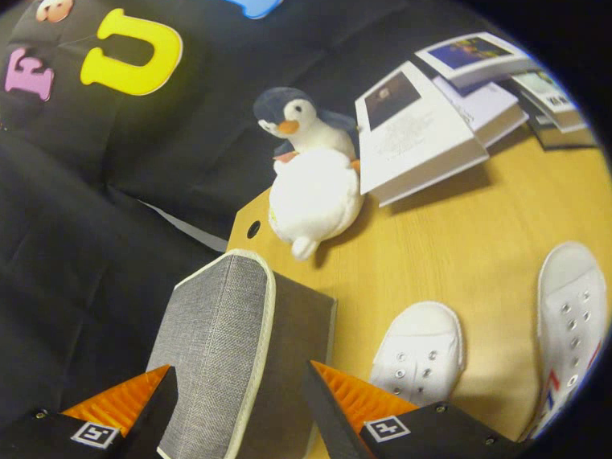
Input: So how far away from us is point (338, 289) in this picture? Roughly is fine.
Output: 36 cm, roughly.
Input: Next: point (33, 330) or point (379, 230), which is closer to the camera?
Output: It's point (379, 230).
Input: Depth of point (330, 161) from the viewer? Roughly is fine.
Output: 37 cm from the camera.
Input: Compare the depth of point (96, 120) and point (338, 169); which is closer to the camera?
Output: It's point (338, 169).
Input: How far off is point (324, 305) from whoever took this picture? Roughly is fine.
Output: Close to 32 cm.
